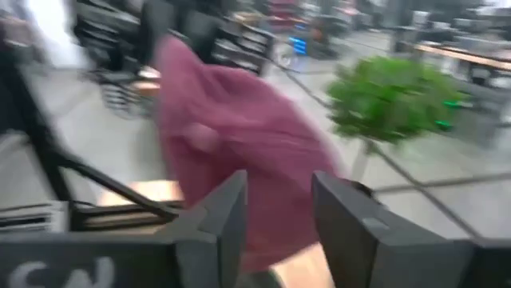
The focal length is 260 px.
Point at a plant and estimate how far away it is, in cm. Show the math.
Location: (390, 101)
Edges: (390, 142), (402, 58)
Apparent size = sqrt((402 - 390)^2 + (142 - 58)^2) = 85 px
True size: about 14.3 cm
Depth = focal length * true size / apparent size = 260 * 14.3 / 85 = 43.7 cm
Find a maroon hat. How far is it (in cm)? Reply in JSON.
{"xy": [231, 152], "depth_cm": 15.9}
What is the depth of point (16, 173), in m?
2.38
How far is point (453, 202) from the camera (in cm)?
194.9
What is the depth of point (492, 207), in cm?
189.4
